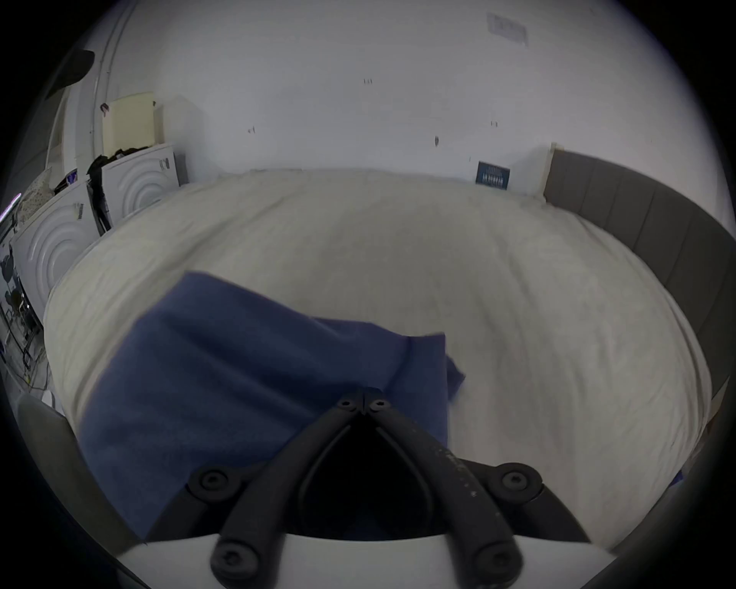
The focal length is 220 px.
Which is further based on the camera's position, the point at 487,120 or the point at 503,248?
the point at 487,120

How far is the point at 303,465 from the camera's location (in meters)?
0.049

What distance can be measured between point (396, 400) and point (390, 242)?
0.682 feet

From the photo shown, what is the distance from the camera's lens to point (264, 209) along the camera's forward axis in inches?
14.47

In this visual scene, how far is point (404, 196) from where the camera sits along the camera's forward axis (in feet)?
1.515

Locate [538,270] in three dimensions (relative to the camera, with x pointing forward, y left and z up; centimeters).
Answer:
(24.5, -23.8, 3.5)

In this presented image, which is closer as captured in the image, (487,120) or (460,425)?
(460,425)

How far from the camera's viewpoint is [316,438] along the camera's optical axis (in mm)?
64

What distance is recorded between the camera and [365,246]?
26.6cm

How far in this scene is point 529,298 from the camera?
7.91 inches

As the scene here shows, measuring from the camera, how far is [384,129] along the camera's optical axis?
0.831 meters

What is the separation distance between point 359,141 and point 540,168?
950 mm

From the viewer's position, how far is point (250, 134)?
2.879ft

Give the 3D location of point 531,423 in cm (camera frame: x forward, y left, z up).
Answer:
(10.4, -11.1, -8.7)

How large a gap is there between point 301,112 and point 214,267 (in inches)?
41.91

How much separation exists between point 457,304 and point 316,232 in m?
0.209

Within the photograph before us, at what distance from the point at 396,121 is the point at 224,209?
2.832 feet

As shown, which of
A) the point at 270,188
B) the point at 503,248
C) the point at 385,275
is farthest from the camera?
the point at 270,188

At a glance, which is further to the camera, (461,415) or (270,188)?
(270,188)

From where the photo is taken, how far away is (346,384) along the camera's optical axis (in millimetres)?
119

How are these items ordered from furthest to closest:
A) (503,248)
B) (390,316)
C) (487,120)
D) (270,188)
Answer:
(487,120), (270,188), (503,248), (390,316)

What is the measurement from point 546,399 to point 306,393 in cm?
17.2

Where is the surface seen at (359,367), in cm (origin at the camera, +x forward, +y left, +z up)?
(12.7, 0.5, -4.3)
